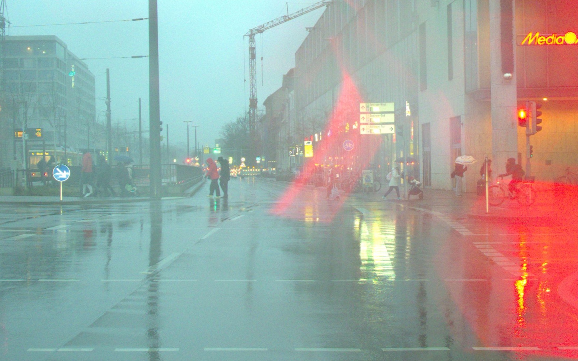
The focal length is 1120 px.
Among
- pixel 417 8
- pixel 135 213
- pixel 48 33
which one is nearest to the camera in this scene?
pixel 48 33

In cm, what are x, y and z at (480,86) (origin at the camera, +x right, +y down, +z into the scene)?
(969, -475, 5673)

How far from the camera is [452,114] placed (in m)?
57.1

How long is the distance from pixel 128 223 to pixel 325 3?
833 inches

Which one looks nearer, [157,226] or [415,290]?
[157,226]

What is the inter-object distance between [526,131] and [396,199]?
6277 mm

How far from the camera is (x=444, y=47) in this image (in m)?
58.4

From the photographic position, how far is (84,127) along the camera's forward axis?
40.0 meters

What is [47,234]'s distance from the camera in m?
39.9

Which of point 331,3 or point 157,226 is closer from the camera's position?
point 157,226

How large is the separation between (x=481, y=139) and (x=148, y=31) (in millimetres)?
18279

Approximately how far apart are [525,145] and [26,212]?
20075mm

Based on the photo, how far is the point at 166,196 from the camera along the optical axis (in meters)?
46.5

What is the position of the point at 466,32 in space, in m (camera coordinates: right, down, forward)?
(8.38, -6.96, 53.04)

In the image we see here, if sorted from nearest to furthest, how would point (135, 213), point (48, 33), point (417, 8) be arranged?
point (48, 33), point (135, 213), point (417, 8)

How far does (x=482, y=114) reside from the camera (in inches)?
2029

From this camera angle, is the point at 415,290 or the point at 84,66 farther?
the point at 415,290

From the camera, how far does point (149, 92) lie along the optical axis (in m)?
40.4

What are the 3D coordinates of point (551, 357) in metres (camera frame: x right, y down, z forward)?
(2.02, 1.35, 8.64)

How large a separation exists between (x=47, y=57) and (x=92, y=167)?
414cm

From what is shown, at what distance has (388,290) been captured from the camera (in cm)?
5736

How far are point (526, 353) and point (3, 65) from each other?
33242 millimetres

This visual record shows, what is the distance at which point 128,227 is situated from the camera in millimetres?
40288
